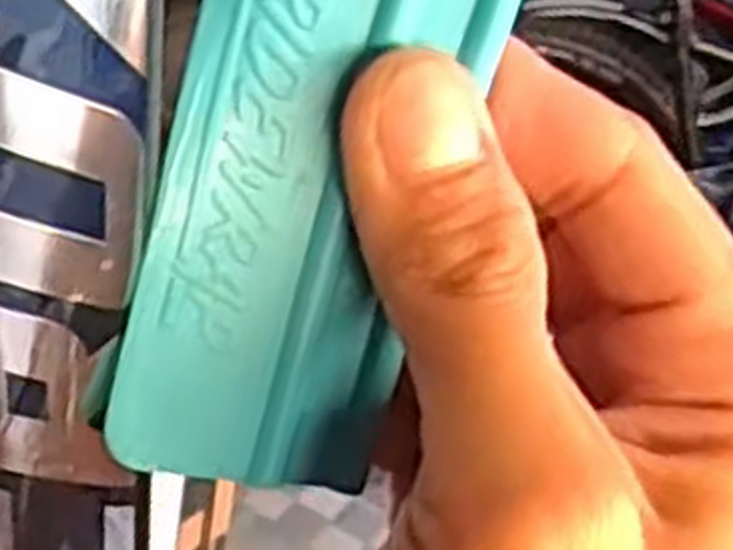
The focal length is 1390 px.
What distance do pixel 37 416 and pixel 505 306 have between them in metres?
0.069

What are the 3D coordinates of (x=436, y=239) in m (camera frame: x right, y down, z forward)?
(0.009, -0.005, 0.188)

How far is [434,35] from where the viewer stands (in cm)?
19.6

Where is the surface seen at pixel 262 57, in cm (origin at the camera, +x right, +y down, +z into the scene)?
(-1.5, -3.0, 19.1)

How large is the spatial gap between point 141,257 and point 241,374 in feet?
0.080

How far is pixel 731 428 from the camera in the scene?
198mm

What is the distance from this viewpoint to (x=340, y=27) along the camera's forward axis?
191 mm

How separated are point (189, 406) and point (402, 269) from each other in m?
0.040

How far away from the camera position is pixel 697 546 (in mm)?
188

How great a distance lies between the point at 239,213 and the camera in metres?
0.198

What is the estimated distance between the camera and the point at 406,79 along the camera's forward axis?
189 mm

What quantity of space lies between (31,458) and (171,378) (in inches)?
0.96

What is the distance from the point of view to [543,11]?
2431 millimetres

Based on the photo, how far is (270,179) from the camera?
0.648 feet

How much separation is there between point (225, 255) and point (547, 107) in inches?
2.05

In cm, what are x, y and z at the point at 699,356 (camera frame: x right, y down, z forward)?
(4.7, 1.1, 20.1)

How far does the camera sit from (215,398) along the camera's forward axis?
0.206 meters
